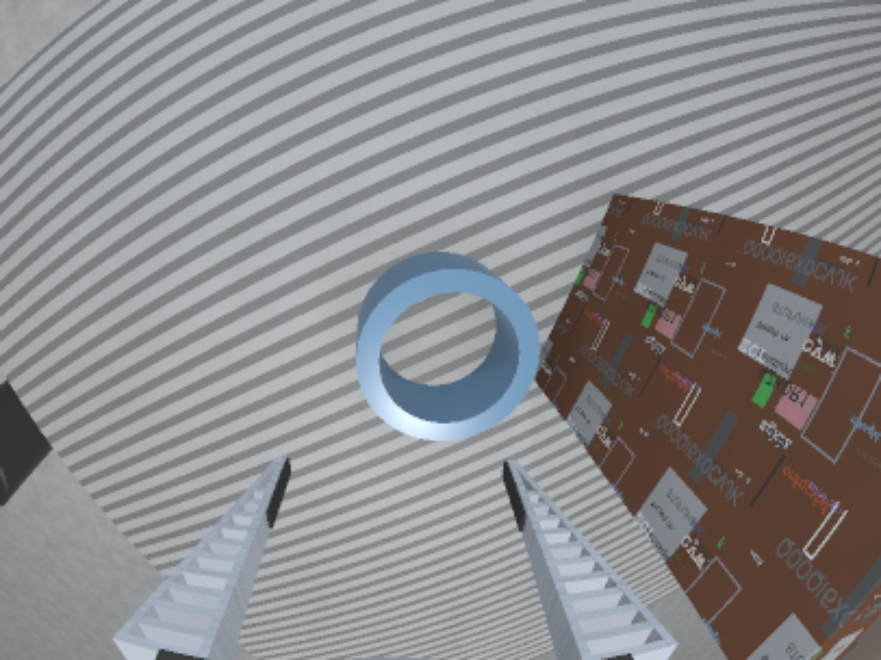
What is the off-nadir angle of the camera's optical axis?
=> 22°.
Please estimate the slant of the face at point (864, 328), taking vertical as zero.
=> 0°.
